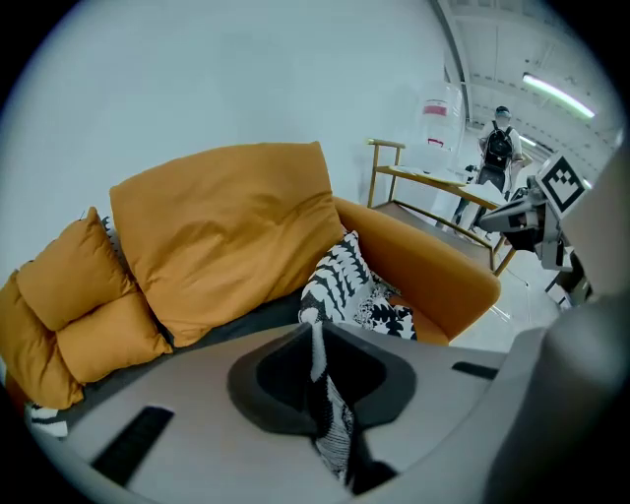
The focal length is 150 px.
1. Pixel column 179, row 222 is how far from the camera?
0.196 m.
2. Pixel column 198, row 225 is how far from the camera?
0.215 m.
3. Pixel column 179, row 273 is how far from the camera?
0.211 m.
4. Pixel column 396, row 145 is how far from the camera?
0.632 m.
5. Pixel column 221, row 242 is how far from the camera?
0.247 m.
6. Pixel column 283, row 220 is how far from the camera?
0.315 m.
